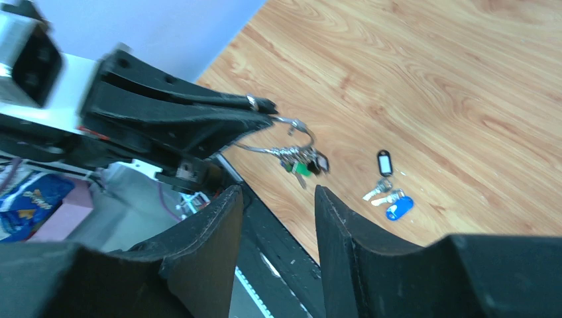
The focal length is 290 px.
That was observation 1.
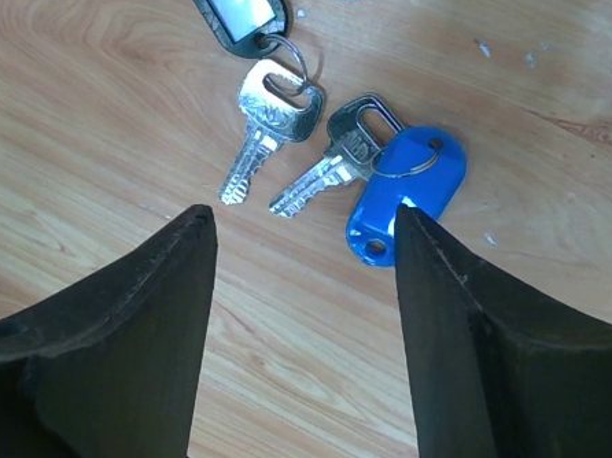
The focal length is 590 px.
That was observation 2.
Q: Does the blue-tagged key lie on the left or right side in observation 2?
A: right
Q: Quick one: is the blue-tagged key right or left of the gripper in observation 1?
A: right
